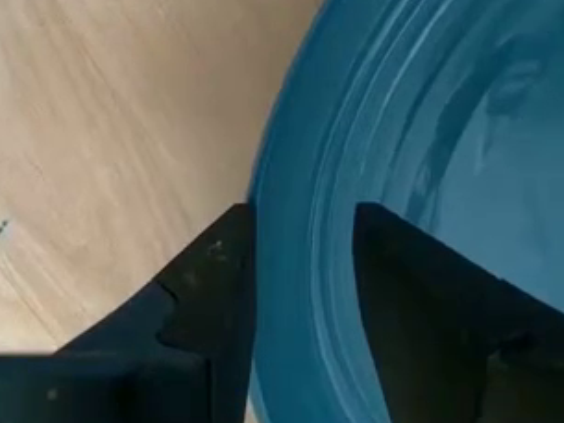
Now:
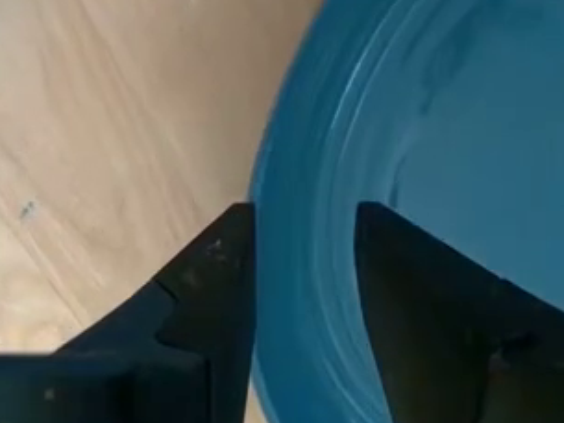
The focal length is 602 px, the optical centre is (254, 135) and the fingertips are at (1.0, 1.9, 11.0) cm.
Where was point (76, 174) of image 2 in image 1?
[55, 190]
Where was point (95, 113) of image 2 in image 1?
[73, 120]
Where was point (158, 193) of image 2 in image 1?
[147, 208]
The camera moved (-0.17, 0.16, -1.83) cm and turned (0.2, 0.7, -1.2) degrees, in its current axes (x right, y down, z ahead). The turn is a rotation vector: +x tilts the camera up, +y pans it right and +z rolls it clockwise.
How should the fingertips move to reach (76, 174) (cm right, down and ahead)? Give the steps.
In image 1: (55, 190)
Lens distortion: small
With the camera's turn undone = (55, 190) rotated by (-0.2, -0.7, 1.2) degrees = (46, 188)
Shift in x = 46 - 76 = -30 px
Pixels from centre = 46 - 254 = -208 px
Depth = (focal length * move right - pixels from centre * move ahead) / shift = (602 * (-0.17) - (-208) * (-1.83)) / (-30) = (-102.34 - 380.64) / (-30) = -482.98 / (-30) = 16.1 cm
Right of the camera = (x - centre x) * depth / focal length = (76 - 254) * 16.1 / 602 = -4.8 cm
Down from the camera = (y - centre y) * depth / focal length = (174 - 135) * 16.1 / 602 = 1.0 cm
From the fingertips = (right, down, depth) - fingertips = (-4.8, 1.0, 16.1) - (1.0, 1.9, 11.0) = (-5.8, -0.9, 5.1) cm
Between the fingers? no
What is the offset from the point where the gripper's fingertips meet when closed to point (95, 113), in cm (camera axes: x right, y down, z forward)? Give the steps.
In image 1: (73, 120)
Lens distortion: small
With the camera's turn undone = (73, 120) rotated by (-0.2, -0.7, 1.2) degrees = (65, 118)
Shift in x = 65 - 95 = -30 px
Pixels from centre = 65 - 254 = -189 px
Depth = (focal length * move right - pixels from centre * move ahead) / shift = (602 * (-0.17) - (-189) * (-1.83)) / (-30) = (-102.34 - 345.87) / (-30) = -448.21 / (-30) = 14.9 cm
Right of the camera = (x - centre x) * depth / focal length = (95 - 254) * 14.9 / 602 = -3.9 cm
Down from the camera = (y - centre y) * depth / focal length = (113 - 135) * 14.9 / 602 = -0.5 cm
From the fingertips = (right, down, depth) - fingertips = (-3.9, -0.5, 14.9) - (1.0, 1.9, 11.0) = (-4.9, -2.4, 3.9) cm
Between the fingers? no
